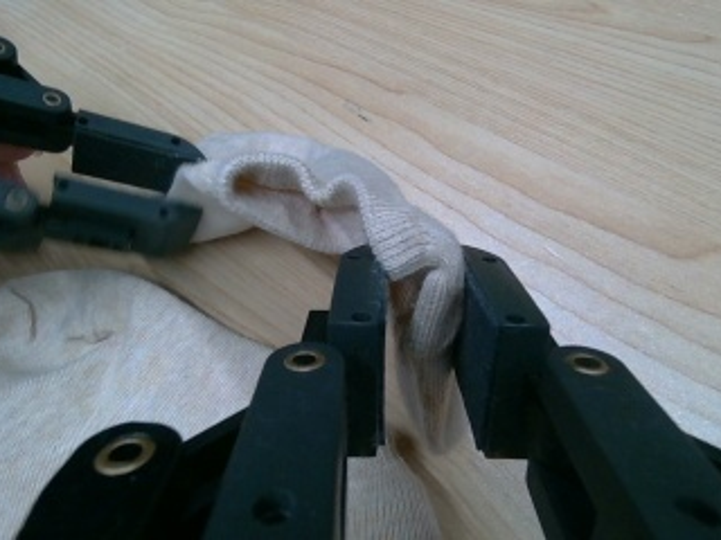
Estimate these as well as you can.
The spot at [485, 172] has a depth from the camera of 17.5cm.
The z-distance from the camera to the spot at [10, 138] is 15.6cm.
The distance between the lens and the spot at [485, 86] is 20.1cm.
